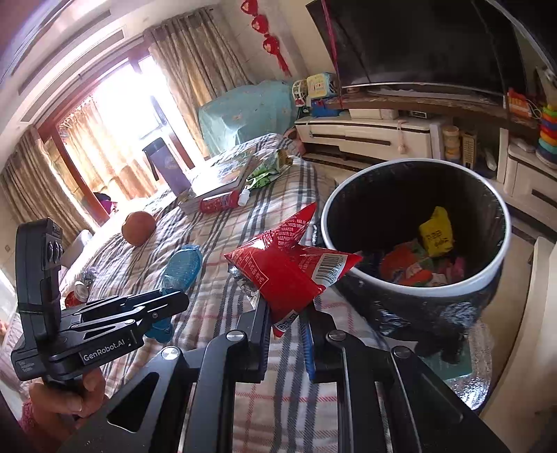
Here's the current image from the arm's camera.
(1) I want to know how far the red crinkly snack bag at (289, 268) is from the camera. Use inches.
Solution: 4.4
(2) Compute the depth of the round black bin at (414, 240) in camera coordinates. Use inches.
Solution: 11.6
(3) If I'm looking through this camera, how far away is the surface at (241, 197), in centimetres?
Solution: 35.9
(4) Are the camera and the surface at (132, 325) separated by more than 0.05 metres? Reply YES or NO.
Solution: YES
